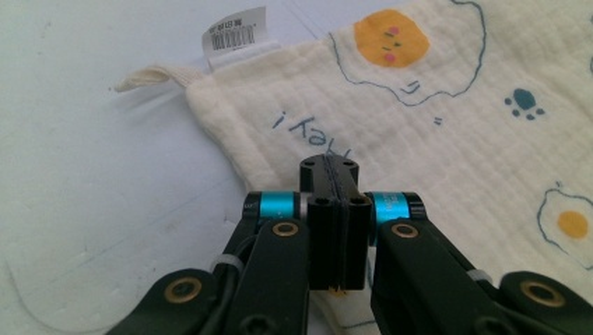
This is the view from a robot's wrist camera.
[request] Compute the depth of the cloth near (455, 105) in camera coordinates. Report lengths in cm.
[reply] Approximately 13.5 centimeters.
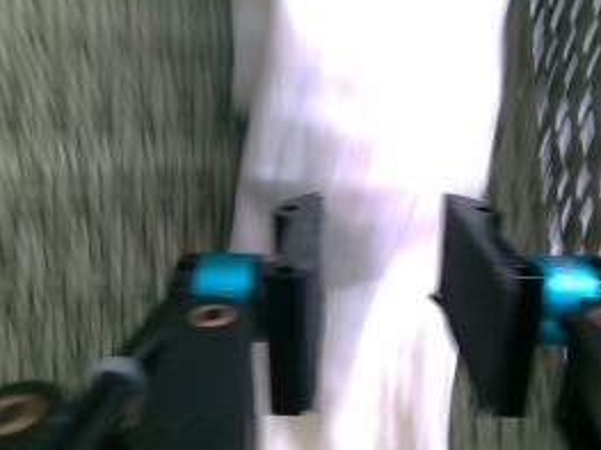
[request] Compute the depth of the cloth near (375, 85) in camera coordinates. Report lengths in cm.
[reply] Approximately 12.3 centimeters.
